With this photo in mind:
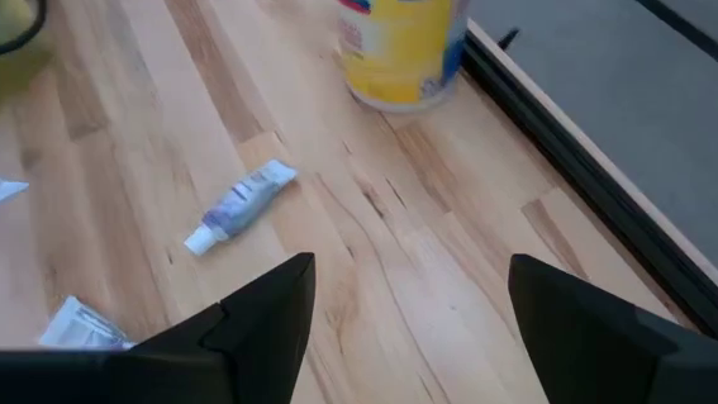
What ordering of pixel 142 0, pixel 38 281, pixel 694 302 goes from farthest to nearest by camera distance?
1. pixel 142 0
2. pixel 38 281
3. pixel 694 302

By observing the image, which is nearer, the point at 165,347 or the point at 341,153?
the point at 165,347

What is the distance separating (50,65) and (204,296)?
0.319 m

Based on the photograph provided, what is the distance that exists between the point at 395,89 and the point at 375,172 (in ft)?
0.235

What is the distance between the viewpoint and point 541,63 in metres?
1.511

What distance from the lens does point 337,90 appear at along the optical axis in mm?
391

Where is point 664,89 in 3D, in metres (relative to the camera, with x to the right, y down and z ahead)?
(1.090, -0.403, 1.412)

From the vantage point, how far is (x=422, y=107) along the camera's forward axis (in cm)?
36.4

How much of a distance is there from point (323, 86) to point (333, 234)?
0.505 ft

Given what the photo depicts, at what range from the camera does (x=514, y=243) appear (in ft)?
1.022

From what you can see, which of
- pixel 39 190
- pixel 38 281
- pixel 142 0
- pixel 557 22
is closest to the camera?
pixel 38 281

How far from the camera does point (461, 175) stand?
34.1 cm

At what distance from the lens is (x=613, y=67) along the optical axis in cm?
147.5

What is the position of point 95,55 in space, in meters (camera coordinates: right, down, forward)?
(-0.276, -0.154, 0.436)

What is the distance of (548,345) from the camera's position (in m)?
0.083

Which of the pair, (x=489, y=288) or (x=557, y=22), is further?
(x=557, y=22)

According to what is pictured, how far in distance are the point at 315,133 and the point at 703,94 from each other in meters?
1.643

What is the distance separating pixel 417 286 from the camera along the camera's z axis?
0.303 metres

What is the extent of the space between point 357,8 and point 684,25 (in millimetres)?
1872

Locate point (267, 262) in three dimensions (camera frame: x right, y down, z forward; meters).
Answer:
(-0.070, 0.047, 0.319)

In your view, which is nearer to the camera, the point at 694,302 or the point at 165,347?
the point at 165,347

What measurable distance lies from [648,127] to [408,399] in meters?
1.490

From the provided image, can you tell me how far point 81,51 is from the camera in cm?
44.0
